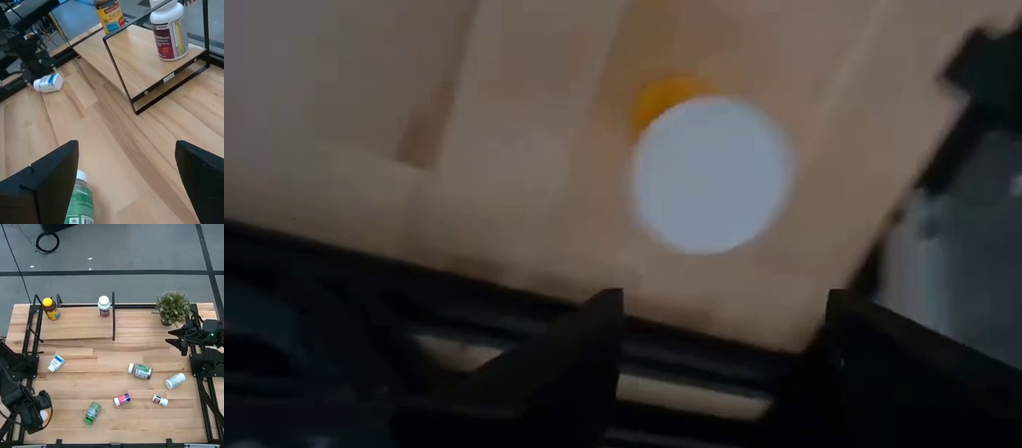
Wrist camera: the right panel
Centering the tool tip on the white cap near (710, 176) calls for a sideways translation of 4 mm to the left.
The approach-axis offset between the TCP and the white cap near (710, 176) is 30 mm.
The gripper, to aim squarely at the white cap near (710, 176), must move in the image up.
